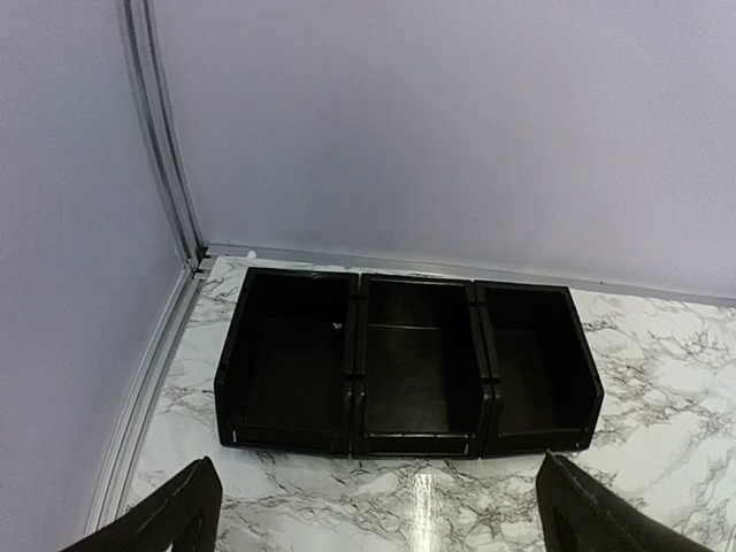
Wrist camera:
the point at (146, 370) → the black plastic three-compartment bin at (408, 362) length (cm):
32
the point at (649, 393) → the point at (129, 146) length (cm):
72
the point at (685, 117) → the point at (543, 213) length (cm):
24
the point at (501, 306) → the point at (649, 392) length (cm):
25
farther item, the point at (129, 146) vs the point at (543, 213):
point at (543, 213)
distance from camera to the black plastic three-compartment bin at (408, 362) (cm):
43
the point at (146, 370) distance from viewpoint (cm):
42
depth of the point at (501, 306) (cm):
43
